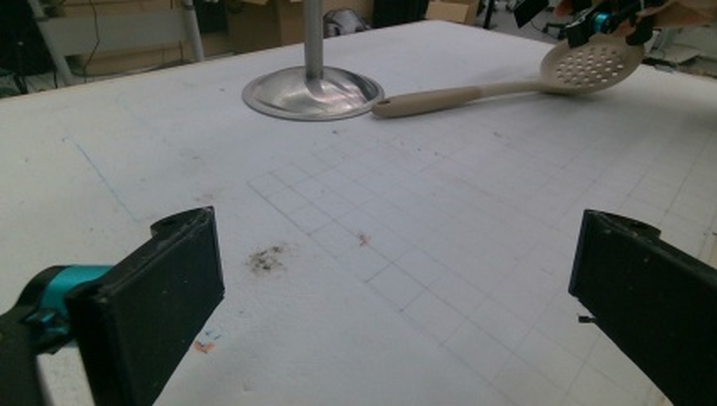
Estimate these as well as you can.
Is a slotted spoon in the frame?
yes

How far off is point (384, 151) from whoever took this picture? Reply in plain English.
Looks like 30.2 cm.

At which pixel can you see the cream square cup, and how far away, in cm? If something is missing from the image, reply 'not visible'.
not visible

